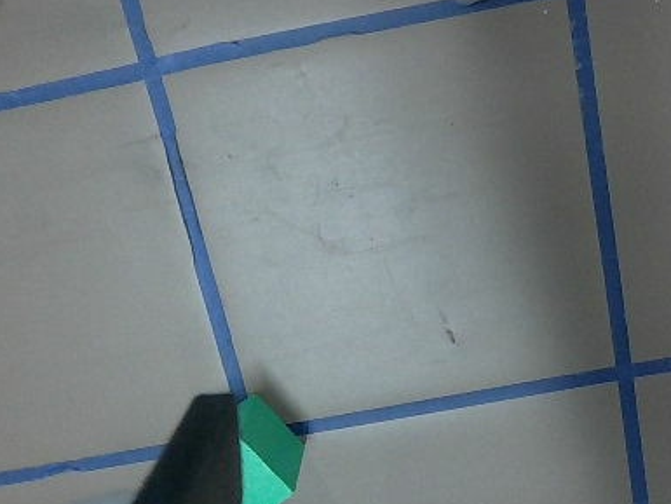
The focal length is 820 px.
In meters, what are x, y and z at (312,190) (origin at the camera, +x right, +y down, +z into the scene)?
(-0.013, -0.036, 0.481)

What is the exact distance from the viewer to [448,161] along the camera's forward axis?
46.6cm

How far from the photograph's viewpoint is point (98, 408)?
542 mm

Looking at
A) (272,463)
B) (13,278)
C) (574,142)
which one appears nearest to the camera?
(574,142)

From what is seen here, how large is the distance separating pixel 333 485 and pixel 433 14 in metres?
0.306

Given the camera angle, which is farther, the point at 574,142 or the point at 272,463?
the point at 272,463

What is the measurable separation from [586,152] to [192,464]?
15.04 inches

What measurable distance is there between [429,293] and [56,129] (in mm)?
237

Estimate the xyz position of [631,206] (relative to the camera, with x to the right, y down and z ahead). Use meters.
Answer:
(0.174, -0.026, 0.464)

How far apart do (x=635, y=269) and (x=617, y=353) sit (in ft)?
0.183

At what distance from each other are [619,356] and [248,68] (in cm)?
28.3

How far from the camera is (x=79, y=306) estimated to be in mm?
520

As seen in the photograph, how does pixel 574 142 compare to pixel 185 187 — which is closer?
pixel 574 142

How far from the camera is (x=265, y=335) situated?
51.4 centimetres

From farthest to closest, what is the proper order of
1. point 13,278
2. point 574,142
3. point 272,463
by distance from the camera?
1. point 13,278
2. point 272,463
3. point 574,142

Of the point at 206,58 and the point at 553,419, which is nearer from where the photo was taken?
the point at 206,58

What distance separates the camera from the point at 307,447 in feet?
1.762

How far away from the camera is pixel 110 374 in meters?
0.533

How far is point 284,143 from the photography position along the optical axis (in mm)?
473

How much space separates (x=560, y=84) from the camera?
445mm

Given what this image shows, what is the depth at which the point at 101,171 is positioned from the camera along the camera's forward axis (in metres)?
0.490

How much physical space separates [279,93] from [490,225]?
0.144 m

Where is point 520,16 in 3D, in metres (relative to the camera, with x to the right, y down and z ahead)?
(0.101, -0.130, 0.435)
